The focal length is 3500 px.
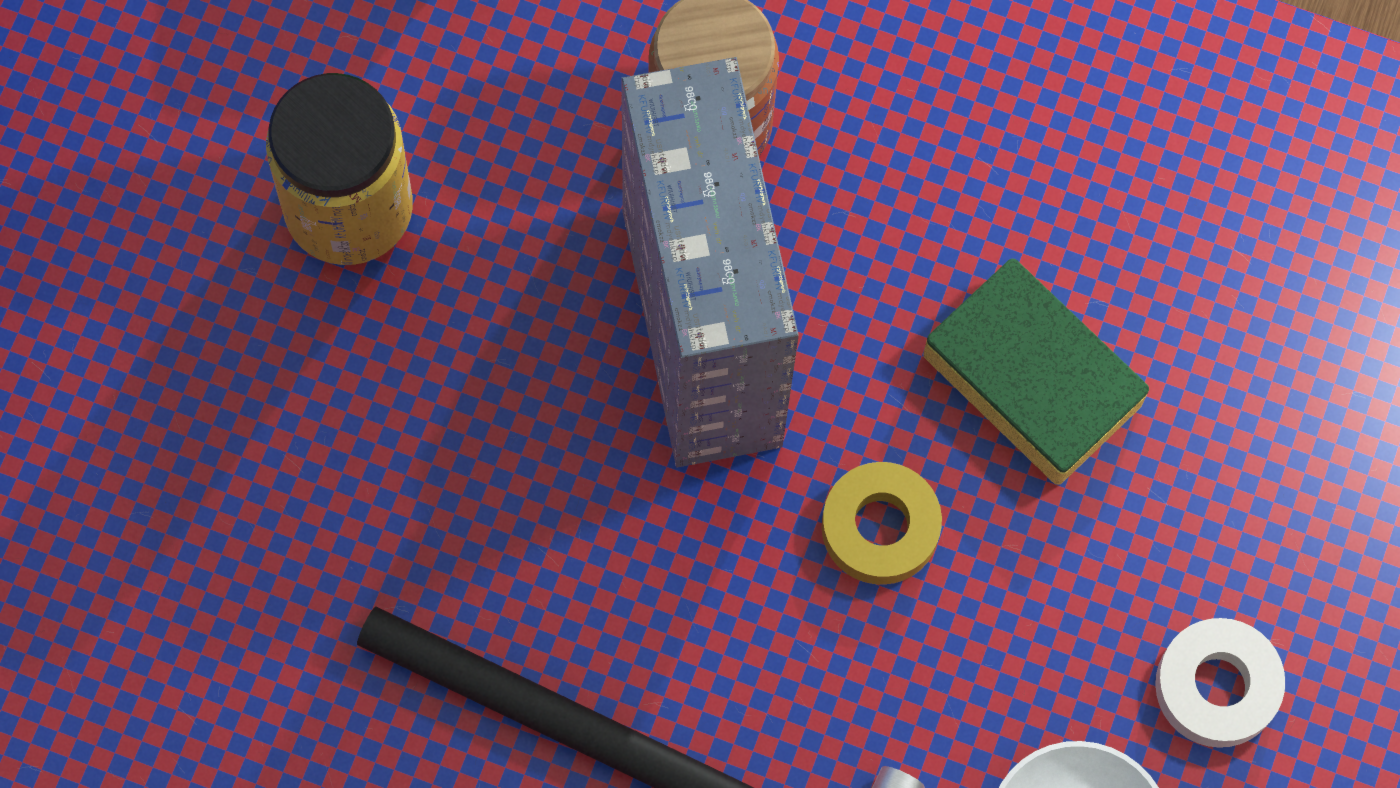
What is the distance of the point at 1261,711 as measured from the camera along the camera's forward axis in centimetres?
200.1

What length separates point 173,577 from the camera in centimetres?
203.2

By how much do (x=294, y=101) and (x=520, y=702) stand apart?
1.194 ft

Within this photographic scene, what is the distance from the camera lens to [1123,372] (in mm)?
2044

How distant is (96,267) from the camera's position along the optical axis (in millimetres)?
2087

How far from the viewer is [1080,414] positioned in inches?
80.15

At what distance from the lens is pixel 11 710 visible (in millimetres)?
2007

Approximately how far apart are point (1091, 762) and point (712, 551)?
25.0 cm

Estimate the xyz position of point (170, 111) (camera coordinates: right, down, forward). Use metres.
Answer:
(-0.320, -0.171, 2.117)

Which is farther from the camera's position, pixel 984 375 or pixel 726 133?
pixel 984 375

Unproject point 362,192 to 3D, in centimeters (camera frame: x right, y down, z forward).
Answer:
(-19.1, -11.4, 198.7)

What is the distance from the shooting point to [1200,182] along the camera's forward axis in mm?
2115

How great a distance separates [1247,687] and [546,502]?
16.52 inches

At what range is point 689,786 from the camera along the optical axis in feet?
6.49

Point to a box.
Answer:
[707,261]

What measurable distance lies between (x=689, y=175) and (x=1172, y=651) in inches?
15.91

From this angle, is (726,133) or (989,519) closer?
(726,133)
